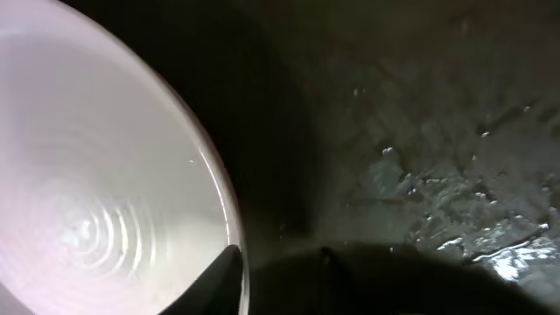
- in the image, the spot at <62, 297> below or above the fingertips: below
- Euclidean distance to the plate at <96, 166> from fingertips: 0.09 m
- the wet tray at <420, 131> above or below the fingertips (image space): above
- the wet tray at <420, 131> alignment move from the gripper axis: right: 0.05 m, up: 0.04 m
